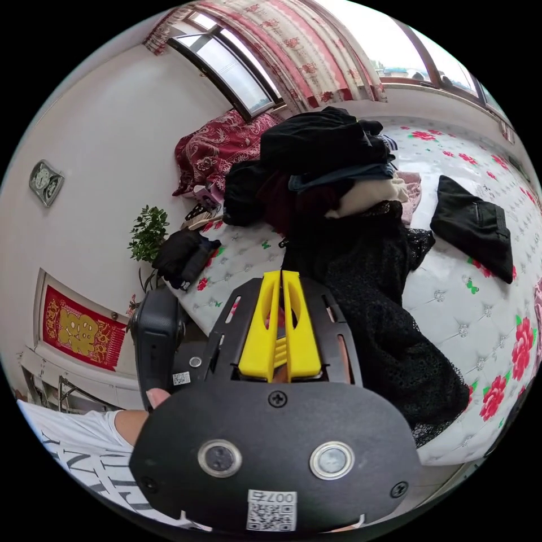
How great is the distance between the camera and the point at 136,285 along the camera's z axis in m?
1.210

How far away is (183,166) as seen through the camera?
49.07 inches

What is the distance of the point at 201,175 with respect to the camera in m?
1.202

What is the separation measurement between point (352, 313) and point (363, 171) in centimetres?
42.6

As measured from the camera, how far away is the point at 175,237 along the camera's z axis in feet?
2.717

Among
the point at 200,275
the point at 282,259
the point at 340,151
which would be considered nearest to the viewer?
the point at 340,151

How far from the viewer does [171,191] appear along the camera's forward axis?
1.307m

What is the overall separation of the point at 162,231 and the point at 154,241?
0.335 feet

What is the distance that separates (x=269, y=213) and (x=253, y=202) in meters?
0.102

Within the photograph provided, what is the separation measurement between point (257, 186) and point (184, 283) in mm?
692

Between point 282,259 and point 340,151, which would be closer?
point 340,151

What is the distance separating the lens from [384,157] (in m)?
0.313

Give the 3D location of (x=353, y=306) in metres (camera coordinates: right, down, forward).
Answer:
(0.229, 0.086, 0.394)

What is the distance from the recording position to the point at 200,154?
1066 mm

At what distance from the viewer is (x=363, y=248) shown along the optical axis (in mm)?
459

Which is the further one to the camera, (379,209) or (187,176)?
(187,176)

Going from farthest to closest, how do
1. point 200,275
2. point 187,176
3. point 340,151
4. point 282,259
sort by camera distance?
point 187,176
point 200,275
point 282,259
point 340,151

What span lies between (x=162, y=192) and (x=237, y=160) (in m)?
0.837

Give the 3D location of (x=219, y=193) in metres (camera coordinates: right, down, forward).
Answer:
(-0.444, -0.715, 1.229)

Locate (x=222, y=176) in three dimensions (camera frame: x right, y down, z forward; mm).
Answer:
(-405, -833, 1143)

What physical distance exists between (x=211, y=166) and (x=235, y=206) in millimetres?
805

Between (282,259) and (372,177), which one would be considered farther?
(282,259)

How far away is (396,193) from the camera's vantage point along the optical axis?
0.395m
